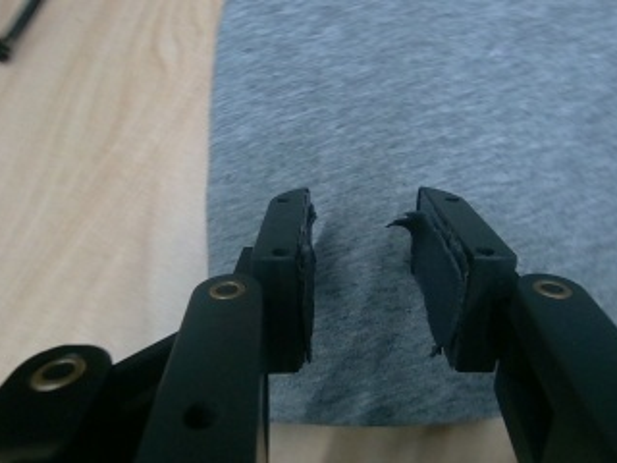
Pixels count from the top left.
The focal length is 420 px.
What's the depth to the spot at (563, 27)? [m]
0.126 m
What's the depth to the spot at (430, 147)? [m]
0.119 m
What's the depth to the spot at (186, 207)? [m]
0.125 m
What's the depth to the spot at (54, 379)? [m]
0.060 m
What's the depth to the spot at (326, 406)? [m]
0.098 m
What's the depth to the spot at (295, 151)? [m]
0.122 m
